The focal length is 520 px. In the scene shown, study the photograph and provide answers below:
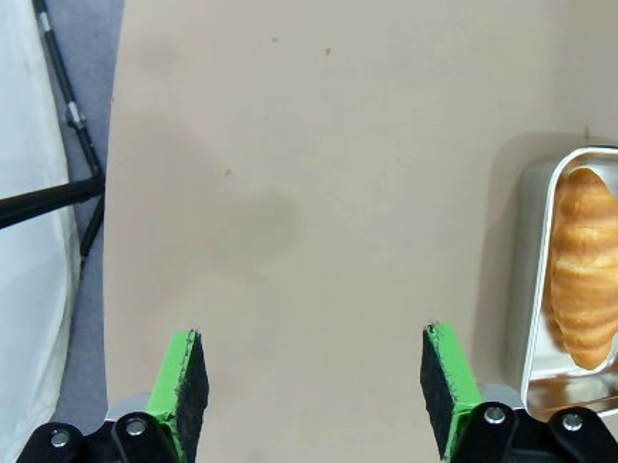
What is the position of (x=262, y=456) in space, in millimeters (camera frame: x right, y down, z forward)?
(-35, 163, 351)

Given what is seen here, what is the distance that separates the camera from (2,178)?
0.94 m

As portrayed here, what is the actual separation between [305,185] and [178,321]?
12.1cm

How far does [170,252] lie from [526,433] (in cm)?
26.2

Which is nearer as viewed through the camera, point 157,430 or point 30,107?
point 157,430

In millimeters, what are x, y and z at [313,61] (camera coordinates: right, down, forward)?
(3, -104, 307)

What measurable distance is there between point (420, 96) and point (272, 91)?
0.09m

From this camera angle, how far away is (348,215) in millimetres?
325

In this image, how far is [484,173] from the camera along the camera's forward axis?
0.33m

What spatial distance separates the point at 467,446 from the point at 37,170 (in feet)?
4.02

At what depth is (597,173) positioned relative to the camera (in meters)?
0.33

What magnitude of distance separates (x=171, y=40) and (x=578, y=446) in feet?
0.98

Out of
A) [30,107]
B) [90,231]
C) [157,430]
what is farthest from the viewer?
[90,231]

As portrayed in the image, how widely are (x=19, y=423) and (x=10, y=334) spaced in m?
0.37

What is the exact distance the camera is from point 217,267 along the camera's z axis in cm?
32.5

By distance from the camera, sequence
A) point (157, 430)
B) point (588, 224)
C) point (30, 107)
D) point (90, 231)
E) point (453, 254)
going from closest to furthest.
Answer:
point (157, 430) → point (588, 224) → point (453, 254) → point (30, 107) → point (90, 231)

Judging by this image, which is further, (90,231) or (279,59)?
(90,231)

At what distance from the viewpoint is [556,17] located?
31.3cm

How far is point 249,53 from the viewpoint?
0.995ft

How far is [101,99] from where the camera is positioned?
1221 mm

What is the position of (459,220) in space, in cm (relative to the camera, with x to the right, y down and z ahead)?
(9.9, -0.7, 33.2)

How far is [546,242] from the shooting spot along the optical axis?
29.5 cm

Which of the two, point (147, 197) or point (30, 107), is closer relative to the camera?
point (147, 197)
